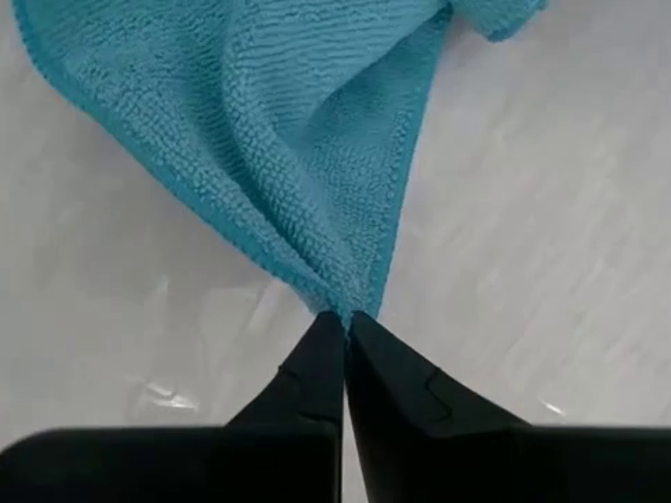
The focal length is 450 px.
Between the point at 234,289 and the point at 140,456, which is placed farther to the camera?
the point at 234,289

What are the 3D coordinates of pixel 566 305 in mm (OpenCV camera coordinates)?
(105, 24, 214)

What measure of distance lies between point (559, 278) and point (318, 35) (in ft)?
0.495

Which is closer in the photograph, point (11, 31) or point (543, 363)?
point (11, 31)

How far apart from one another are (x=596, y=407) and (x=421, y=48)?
19.1 cm

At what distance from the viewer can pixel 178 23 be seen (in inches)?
5.25

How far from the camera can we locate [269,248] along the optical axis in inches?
4.70

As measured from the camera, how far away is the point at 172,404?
172 millimetres

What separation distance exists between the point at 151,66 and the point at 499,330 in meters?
0.174

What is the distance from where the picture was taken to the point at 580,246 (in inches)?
8.24

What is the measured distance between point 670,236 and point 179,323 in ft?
0.729

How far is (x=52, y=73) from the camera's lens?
0.127 m

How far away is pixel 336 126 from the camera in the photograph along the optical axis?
0.147m

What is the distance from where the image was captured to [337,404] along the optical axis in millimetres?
65

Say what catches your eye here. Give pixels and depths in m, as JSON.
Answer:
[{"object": "towel", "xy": [341, 292], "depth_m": 0.114}]

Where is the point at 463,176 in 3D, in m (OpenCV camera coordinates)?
(0.051, -0.030, 0.187)

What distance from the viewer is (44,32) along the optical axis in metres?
0.129

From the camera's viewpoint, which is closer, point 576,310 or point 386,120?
point 386,120
